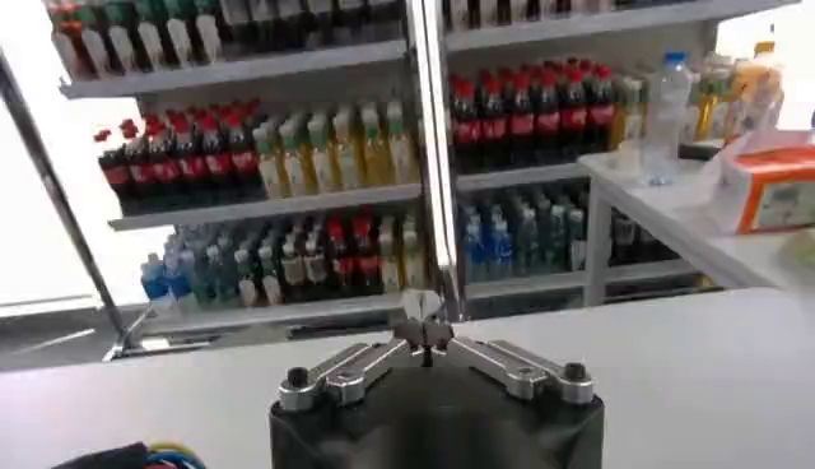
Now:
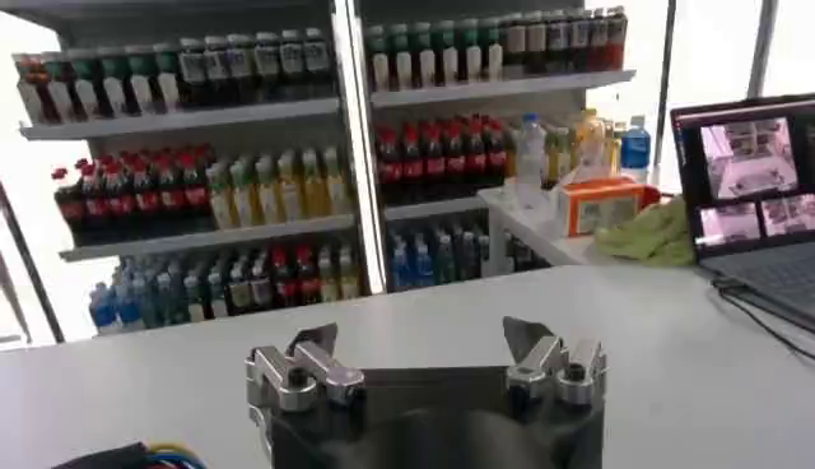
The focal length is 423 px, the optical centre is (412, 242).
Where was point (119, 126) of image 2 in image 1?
[159, 81]
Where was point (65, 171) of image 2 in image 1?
[109, 133]
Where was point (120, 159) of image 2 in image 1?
[165, 119]
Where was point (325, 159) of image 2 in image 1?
[387, 117]
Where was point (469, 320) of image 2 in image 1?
[617, 388]
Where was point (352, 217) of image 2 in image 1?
[418, 186]
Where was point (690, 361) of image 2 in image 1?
out of view
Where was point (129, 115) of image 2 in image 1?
[168, 67]
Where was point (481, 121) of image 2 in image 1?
[580, 67]
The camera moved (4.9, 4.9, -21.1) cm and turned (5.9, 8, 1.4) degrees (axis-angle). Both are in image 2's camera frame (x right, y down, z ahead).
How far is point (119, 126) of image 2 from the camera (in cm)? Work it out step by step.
Same point in image 1: (159, 81)
Lens distortion: small
Corrected for the turn = (159, 81) rotated by (-5.9, -8, -1.4) degrees = (78, 123)
Disparity in x = 78 − 119 = -41 px
Pixels from centre = 78 − 412 = -334 px
Depth = (focal length × move right − pixels from centre × move ahead) ÷ disparity = (423 × 4.9 − (-334) × (-21.1)) ÷ (-41) = (2072.7 − 7047.4) ÷ (-41) = -4974.7 ÷ (-41) = 121.3 cm
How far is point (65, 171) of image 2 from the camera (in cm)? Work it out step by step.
Same point in image 1: (109, 133)
Lens distortion: small
Corrected for the turn = (109, 133) rotated by (-5.9, -8, -1.4) degrees = (15, 177)
Disparity in x = 15 − 65 = -50 px
Pixels from centre = 15 − 412 = -397 px
Depth = (focal length × move right − pixels from centre × move ahead) ÷ disparity = (423 × 4.9 − (-397) × (-21.1)) ÷ (-50) = (2072.7 − 8376.7) ÷ (-50) = -6304 ÷ (-50) = 126.1 cm
